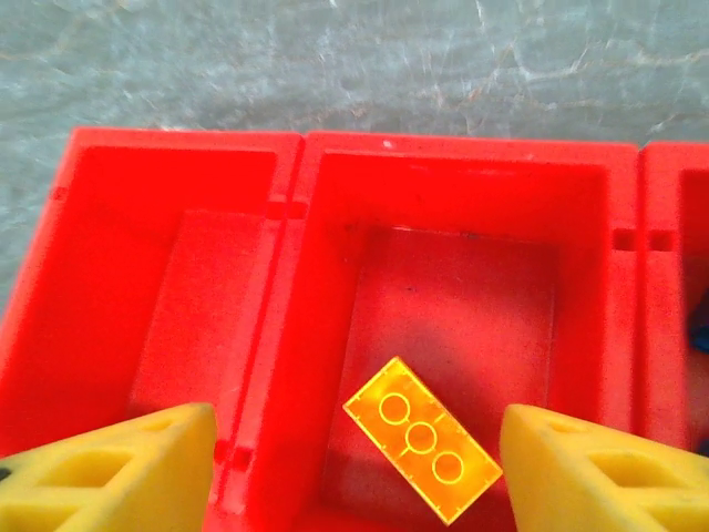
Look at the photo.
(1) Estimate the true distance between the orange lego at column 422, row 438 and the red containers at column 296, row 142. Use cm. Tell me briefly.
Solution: approx 13.3 centimetres
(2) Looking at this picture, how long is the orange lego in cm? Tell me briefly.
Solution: About 6.3 centimetres.
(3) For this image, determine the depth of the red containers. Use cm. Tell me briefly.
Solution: Approximately 17.4 centimetres.
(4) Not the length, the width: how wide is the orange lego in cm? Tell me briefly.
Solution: About 3.2 centimetres.
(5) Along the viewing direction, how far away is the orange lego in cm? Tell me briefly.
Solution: I'd estimate 18.2 centimetres.
